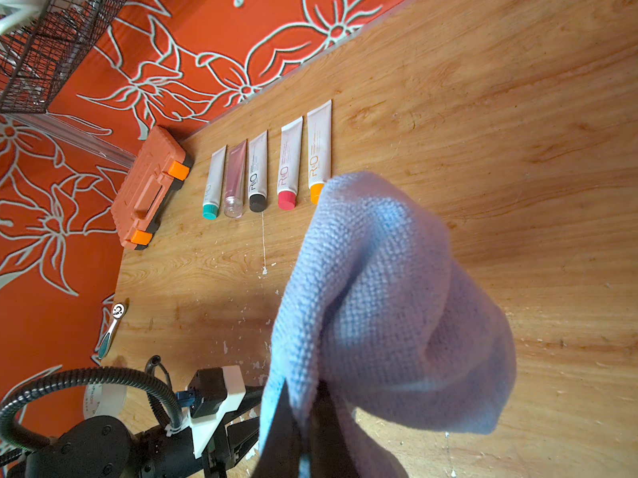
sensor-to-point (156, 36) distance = 48.3 cm
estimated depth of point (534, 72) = 30.1 cm
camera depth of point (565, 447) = 22.8 cm
